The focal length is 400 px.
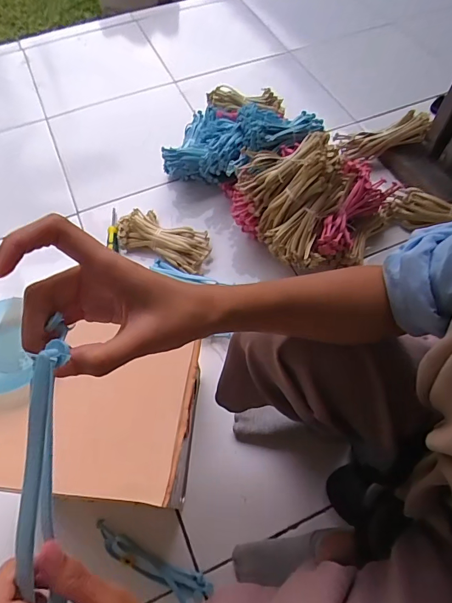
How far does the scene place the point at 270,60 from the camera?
120.9 centimetres

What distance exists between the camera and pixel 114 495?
0.441m

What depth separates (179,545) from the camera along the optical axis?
62.2cm

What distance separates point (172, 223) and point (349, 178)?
1.567ft

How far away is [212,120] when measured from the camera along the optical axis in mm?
947

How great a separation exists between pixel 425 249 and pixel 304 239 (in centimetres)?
46.0

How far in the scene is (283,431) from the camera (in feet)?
2.207

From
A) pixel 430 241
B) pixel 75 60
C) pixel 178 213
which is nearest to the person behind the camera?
pixel 430 241

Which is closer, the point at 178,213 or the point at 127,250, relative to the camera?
the point at 127,250

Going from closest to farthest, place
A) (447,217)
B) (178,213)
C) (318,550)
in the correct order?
(318,550)
(447,217)
(178,213)

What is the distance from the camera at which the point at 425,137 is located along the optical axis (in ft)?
2.935

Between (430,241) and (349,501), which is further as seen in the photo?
(349,501)

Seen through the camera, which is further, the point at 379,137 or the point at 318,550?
the point at 379,137

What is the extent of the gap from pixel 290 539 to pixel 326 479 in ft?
0.358

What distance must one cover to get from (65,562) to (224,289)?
0.607 ft

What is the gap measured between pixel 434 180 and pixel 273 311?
2.671 feet

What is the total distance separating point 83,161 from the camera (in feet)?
4.531

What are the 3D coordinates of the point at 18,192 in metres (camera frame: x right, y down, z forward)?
(-1.006, -0.528, 1.923)

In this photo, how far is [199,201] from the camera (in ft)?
3.333

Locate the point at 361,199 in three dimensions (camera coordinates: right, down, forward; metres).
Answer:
(0.272, -0.206, 0.799)

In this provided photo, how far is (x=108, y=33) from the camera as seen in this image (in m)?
1.341

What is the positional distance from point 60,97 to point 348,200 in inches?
46.66

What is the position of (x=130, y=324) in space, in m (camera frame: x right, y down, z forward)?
(-0.054, 0.013, 0.224)
